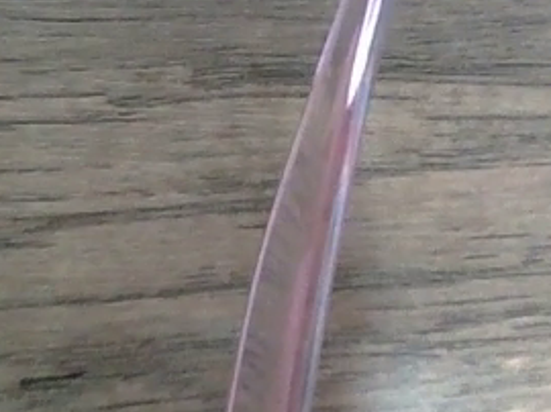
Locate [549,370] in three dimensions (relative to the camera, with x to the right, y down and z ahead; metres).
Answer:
(0.042, 0.025, 0.121)

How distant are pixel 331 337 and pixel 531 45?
0.160ft

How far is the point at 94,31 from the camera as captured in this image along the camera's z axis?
97mm

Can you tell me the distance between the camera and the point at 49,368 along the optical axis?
10.0 cm

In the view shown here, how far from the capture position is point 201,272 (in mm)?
104

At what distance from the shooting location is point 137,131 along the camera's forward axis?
10.0 centimetres

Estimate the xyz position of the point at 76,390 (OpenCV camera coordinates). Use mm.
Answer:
(-26, 24, 101)

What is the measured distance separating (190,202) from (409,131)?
1.23 inches

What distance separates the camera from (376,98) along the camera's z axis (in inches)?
4.27

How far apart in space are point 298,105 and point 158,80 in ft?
0.060

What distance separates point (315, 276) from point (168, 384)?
0.081 ft

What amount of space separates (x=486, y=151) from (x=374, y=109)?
0.018 m

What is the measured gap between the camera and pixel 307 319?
4.30 inches

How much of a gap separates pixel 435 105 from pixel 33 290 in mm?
58

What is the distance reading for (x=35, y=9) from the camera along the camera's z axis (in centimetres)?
9.5

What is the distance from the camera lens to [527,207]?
11.7 cm

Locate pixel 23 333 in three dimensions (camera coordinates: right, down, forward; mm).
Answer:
(-32, 16, 99)

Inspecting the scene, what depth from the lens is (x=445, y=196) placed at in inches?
4.44
